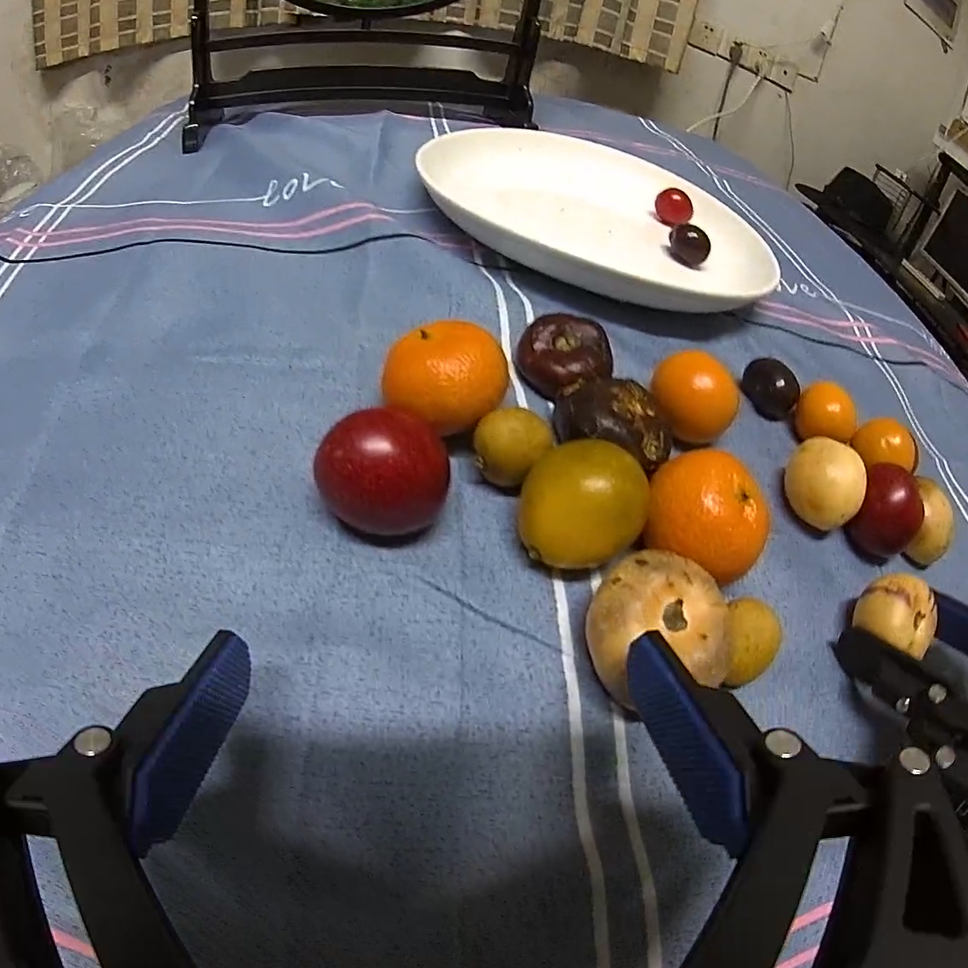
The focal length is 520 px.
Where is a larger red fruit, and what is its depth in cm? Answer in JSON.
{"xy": [382, 468], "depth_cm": 14.1}
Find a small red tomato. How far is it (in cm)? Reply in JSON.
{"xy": [674, 207], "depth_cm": 31.6}
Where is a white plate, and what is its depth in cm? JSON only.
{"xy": [565, 207], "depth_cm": 32.6}
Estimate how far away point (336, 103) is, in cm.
46.8
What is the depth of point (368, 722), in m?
0.13
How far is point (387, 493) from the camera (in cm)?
14.2
